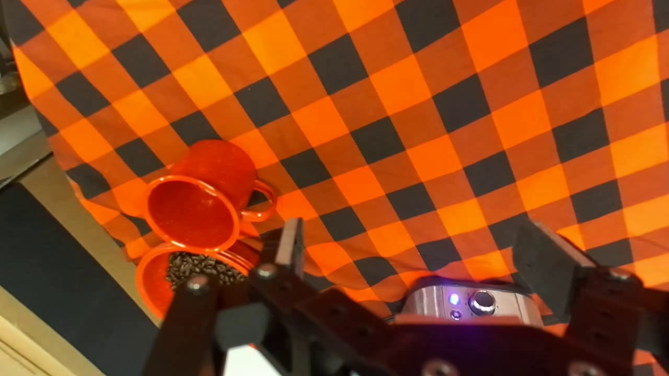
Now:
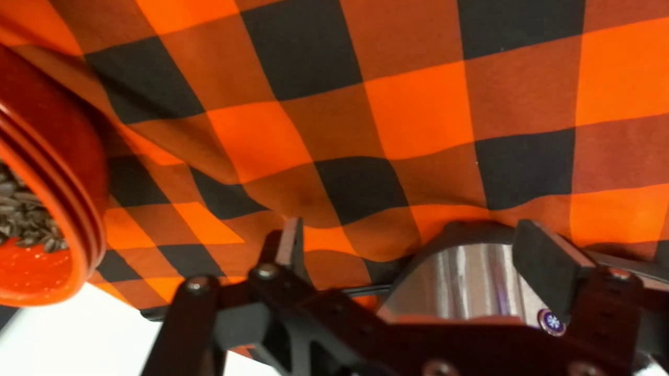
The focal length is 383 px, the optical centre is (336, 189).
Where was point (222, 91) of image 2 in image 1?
[315, 241]
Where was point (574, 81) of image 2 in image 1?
[441, 224]
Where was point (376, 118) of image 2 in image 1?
[376, 244]
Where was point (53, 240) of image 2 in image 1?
hidden
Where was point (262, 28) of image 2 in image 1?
[329, 221]
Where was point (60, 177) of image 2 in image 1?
hidden
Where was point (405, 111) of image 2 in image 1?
[386, 240]
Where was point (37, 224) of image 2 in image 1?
hidden
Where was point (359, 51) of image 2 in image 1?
[365, 224]
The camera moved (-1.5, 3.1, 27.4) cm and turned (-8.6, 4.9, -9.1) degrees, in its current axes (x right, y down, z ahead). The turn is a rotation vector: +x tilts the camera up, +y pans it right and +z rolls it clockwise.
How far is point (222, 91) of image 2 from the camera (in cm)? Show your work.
Same point in image 1: (315, 241)
Lens distortion: small
With the camera's turn undone = (315, 241) rotated by (8.6, -4.9, 9.1) degrees = (279, 177)
Parallax in y = 177 - 91 = 86 px
Pixels from centre = 177 - 189 = -12 px
Depth = (focal length × move down - pixels from centre × move ahead) / parallax = (383 × 3.1 - (-12) × 27.4) / 86 = (1187.3 - (-328.8)) / 86 = 1516.1 / 86 = 17.6 cm
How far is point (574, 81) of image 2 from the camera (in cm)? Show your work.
Same point in image 1: (441, 224)
Lens distortion: small
With the camera's turn undone = (441, 224) rotated by (8.6, -4.9, 9.1) degrees = (404, 180)
Parallax in x = 404 - 574 = -170 px
Pixels from centre = 404 - 336 = 68 px
Depth = (focal length × move right - pixels from centre × move ahead) / parallax = (383 × (-1.5) - 68 × 27.4) / (-170) = (-574.5 - 1863.2) / (-170) = -2437.7 / (-170) = 14.3 cm
